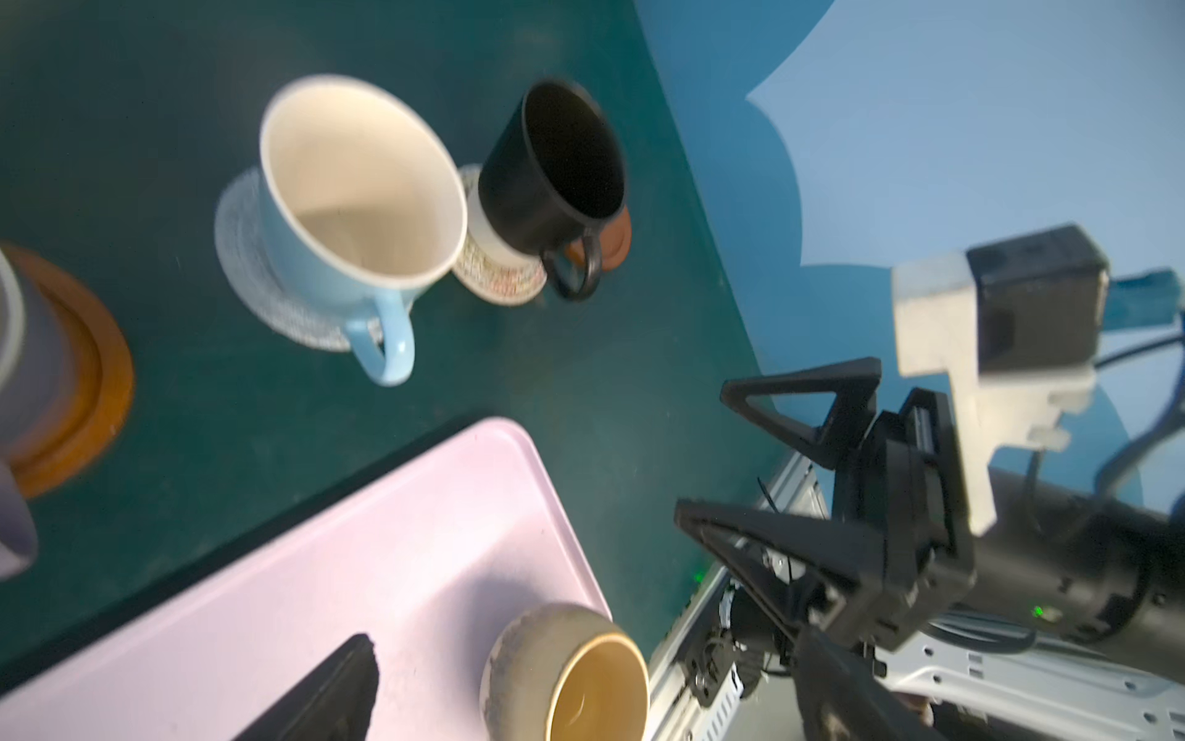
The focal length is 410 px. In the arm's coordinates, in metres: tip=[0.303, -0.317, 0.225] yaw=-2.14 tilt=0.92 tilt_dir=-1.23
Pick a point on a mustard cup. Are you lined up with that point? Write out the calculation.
Mustard cup: pixel (565, 674)
Going straight down, the gripper lands at: (363, 555)
Gap right in the image ≈ 0.093 m
Gap up in the image ≈ -0.063 m
Image right, in the arm's axes = (cos(yaw), sin(yaw)) = (cos(-2.14), sin(-2.14)) = (-0.539, -0.842)
Image up, in the arm's axes = (-sin(yaw), cos(yaw)) = (0.842, -0.539)
Move = gap right × image right + gap up × image up = 0.093 × (-0.539, -0.842) + (-0.063) × (0.842, -0.539) = (-0.103, -0.044) m
Target = tip + move = (0.303, -0.317) + (-0.103, -0.044) = (0.200, -0.361) m
Distance to move = √((-0.103)² + (-0.044)²) = 0.112 m
Lined up (within 0.02 m)? 0.112 ≥ 0.02, so no
